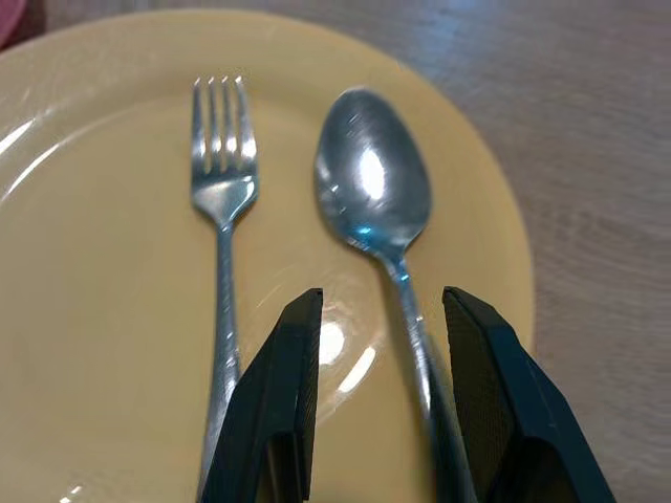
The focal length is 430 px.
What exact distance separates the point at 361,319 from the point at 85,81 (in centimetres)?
12.3

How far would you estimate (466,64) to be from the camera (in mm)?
198

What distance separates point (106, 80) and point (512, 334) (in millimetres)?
152

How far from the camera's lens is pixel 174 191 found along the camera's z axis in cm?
14.4

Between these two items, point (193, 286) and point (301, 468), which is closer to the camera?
point (301, 468)

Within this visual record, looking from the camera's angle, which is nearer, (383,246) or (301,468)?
(301,468)

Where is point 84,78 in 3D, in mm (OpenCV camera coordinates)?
(-85, -58, 146)

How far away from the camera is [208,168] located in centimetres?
14.6

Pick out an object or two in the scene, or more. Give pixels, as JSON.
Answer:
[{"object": "fork", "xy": [222, 200]}, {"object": "spoon", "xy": [372, 182]}]

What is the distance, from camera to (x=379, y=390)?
0.119m

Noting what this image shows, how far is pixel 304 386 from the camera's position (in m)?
0.072

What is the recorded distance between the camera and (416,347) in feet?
0.396

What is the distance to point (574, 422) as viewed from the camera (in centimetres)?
6.8

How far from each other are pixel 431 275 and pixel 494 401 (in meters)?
0.063

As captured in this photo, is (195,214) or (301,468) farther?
(195,214)

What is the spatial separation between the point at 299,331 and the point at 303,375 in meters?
0.012

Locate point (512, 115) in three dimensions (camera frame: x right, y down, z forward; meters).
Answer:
(0.080, -0.058, 0.190)

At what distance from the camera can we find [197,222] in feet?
0.461
